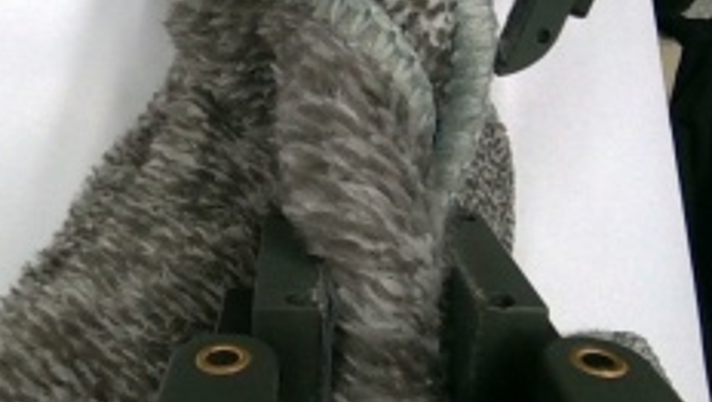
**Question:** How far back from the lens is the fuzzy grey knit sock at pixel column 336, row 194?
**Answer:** approx. 3.3 inches

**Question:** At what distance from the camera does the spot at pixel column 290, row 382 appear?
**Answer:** approx. 3.0 inches

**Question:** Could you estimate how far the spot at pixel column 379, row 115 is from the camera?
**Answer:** approx. 3.4 inches

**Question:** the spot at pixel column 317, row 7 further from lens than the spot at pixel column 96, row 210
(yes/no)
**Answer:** no

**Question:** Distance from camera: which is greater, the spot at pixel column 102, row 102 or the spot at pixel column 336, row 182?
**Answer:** the spot at pixel column 102, row 102

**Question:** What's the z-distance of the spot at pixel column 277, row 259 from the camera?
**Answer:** approx. 3.4 inches

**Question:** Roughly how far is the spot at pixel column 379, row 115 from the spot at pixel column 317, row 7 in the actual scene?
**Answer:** approx. 0.7 inches

